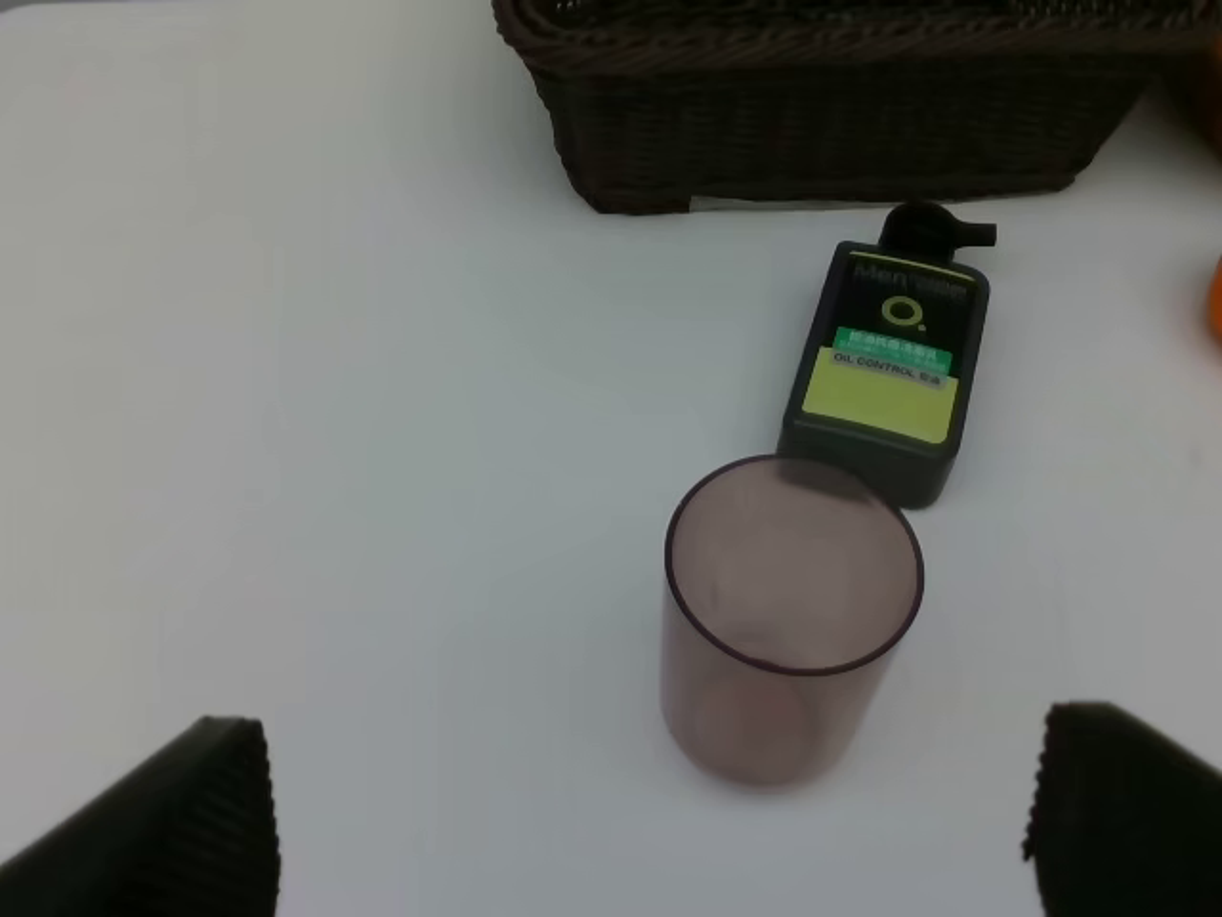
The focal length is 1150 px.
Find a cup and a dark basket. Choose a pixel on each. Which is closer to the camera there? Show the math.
Cup: at (795, 568), depth ≈ 36.1 cm
Dark basket: at (680, 100), depth ≈ 47.5 cm
Compare the depths: 36.1 < 47.5
Closer: cup
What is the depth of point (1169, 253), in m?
0.529
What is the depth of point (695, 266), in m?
0.519
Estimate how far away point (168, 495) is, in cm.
44.1
